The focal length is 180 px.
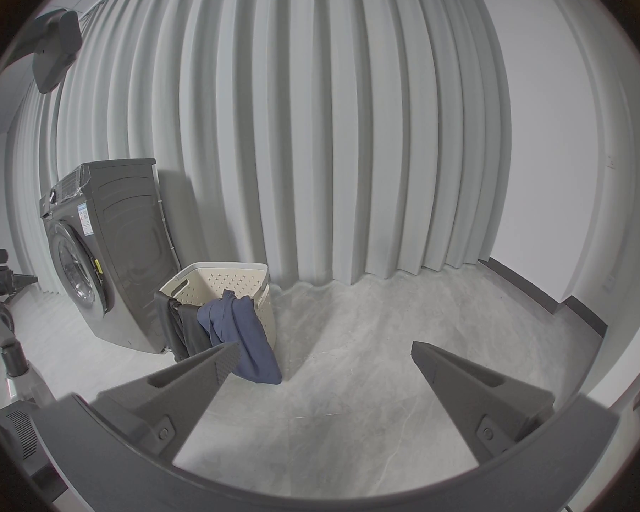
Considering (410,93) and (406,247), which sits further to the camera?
(406,247)

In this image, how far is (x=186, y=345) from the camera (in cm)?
50.5

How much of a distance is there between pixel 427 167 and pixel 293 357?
1.170 meters

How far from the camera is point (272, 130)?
29.03 inches

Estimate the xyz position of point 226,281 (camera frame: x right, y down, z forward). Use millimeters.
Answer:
(-392, 111, 729)

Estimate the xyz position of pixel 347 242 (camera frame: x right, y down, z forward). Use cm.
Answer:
(15.4, -7.7, 103.1)

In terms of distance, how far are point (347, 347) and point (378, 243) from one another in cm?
63.3

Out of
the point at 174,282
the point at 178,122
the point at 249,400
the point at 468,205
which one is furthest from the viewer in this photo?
the point at 468,205

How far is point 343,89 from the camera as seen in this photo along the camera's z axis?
0.699 metres

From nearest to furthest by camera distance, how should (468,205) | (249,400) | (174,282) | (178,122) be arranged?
(249,400)
(174,282)
(178,122)
(468,205)

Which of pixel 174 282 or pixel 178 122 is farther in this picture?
pixel 178 122

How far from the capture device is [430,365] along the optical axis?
82mm

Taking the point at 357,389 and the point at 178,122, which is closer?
the point at 357,389

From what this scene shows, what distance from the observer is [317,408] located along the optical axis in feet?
1.646

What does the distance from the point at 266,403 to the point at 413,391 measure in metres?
0.506

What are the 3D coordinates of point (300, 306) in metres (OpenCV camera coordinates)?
(-0.106, 0.271, 0.983)

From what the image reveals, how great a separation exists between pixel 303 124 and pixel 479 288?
4.770 ft

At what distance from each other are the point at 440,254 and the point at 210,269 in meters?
1.367

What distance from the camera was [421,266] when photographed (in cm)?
125.9

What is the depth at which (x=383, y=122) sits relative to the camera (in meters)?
0.792

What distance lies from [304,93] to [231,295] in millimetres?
922

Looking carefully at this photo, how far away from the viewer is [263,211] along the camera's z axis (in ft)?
3.130

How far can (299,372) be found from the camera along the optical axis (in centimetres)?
63.2
